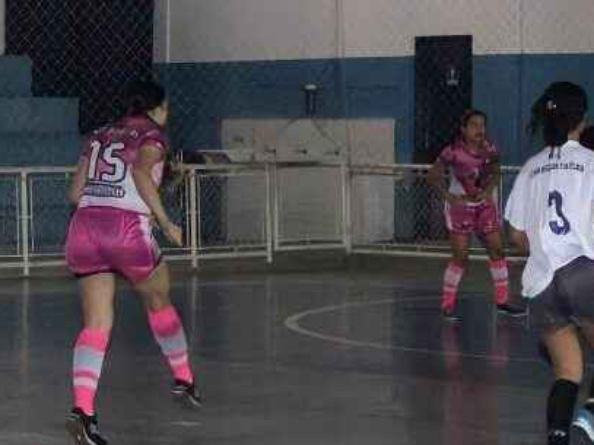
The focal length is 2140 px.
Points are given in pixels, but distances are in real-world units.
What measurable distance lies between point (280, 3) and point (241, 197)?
314 centimetres

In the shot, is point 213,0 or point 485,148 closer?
point 485,148

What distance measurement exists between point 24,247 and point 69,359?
8.26 m

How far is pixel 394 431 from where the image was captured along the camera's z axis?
38.3 feet

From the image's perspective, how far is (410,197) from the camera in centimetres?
2606

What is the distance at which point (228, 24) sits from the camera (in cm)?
2896

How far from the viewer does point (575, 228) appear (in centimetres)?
1031

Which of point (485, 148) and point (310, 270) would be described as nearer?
point (485, 148)

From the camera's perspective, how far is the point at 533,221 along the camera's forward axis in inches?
410

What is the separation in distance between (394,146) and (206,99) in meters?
3.29

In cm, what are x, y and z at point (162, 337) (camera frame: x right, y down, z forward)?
(-78, 67, 1239)

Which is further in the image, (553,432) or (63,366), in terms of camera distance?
(63,366)

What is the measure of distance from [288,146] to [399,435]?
16769 millimetres

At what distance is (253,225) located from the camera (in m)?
26.6

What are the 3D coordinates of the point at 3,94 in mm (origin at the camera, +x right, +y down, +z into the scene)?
(-3807, -1667, 27881)

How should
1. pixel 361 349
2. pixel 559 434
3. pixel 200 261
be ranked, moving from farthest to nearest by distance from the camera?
pixel 200 261 > pixel 361 349 > pixel 559 434

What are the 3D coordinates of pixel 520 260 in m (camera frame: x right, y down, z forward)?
(2.52, 0.43, 24.11)

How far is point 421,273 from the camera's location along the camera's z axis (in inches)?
967

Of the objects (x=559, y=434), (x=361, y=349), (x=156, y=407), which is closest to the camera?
(x=559, y=434)

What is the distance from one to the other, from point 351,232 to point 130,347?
1004 centimetres

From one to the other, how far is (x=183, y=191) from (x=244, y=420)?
1319cm

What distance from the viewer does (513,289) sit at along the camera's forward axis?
21.9m

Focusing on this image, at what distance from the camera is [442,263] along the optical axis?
2503cm
